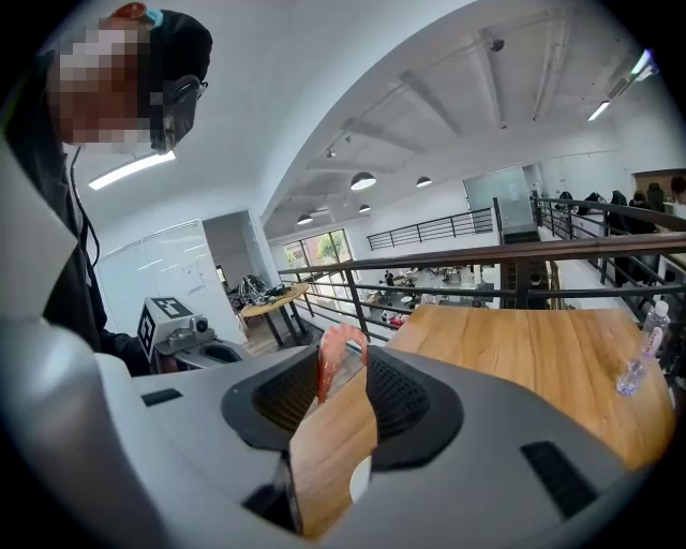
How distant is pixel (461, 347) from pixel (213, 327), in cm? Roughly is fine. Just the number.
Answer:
308
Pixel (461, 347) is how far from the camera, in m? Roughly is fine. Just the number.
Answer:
0.44
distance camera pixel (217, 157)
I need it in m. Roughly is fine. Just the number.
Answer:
2.03
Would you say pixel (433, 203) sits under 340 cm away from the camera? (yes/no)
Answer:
No
